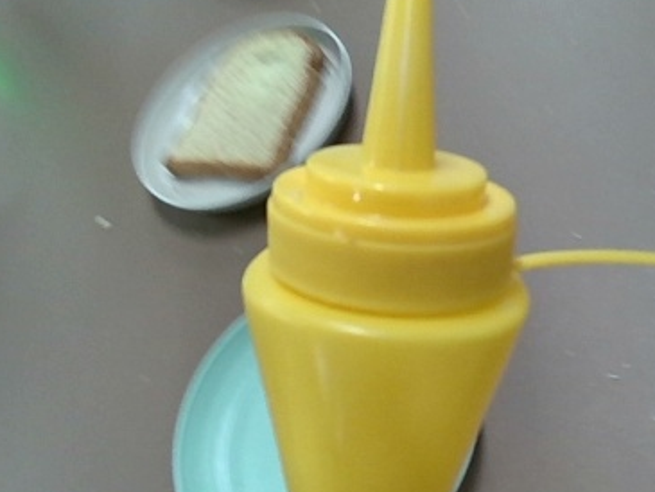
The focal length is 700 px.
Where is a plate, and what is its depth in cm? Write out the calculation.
Position in the image: (164, 117)
Edge pixels: (149, 191), (332, 33)
Apparent size = sqrt((332 - 149)^2 + (191 - 33)^2) = 242 px
True size: about 20.0 cm
Distance from the camera = focal length * true size / apparent size = 700 * 20.0 / 242 = 57.9 cm
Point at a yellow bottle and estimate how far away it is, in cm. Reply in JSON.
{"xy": [386, 300], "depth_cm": 10.0}
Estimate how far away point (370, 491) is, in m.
0.108
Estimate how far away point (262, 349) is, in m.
0.108
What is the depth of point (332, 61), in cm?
56.8
